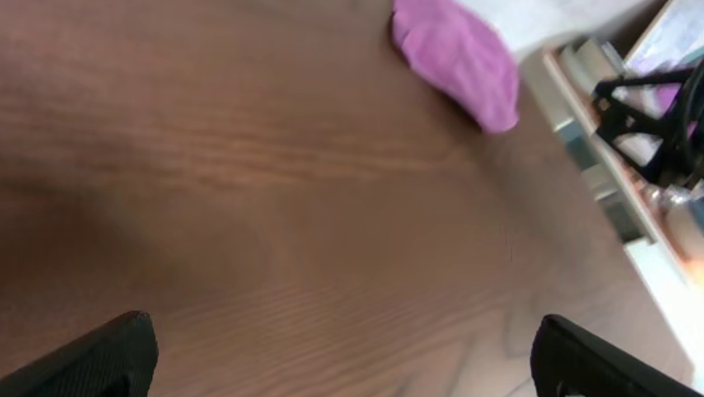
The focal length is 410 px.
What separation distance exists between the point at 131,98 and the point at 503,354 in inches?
16.47

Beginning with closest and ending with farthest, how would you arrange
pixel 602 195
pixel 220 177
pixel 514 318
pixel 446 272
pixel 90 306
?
pixel 90 306 < pixel 220 177 < pixel 446 272 < pixel 514 318 < pixel 602 195

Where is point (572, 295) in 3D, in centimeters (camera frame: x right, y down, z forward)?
(31.9, 14.1, 60.8)

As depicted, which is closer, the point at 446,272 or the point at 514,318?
the point at 446,272

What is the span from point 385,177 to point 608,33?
4.302 ft

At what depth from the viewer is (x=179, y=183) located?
281 mm

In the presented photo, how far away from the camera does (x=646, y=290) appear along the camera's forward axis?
0.84 meters

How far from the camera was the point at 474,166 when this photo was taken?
23.12 inches

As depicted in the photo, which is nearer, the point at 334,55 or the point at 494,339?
the point at 494,339

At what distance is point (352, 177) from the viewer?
404 millimetres

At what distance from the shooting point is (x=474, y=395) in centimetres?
38.1

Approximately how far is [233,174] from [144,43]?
12.5cm

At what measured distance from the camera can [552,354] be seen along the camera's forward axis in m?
0.09

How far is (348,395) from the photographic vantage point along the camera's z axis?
0.970ft

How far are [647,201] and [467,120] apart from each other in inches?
30.94

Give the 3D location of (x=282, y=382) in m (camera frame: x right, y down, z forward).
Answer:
(-0.045, 0.119, 0.268)

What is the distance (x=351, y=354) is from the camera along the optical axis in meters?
0.31

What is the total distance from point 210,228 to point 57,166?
0.10 meters

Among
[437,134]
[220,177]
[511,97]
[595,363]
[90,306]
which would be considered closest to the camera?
[595,363]

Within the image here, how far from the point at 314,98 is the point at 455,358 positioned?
28.4 cm

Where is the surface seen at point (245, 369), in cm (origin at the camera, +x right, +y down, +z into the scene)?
(-6.6, 10.6, 25.6)

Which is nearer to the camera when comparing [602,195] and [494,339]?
[494,339]

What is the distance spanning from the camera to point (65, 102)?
25.3cm
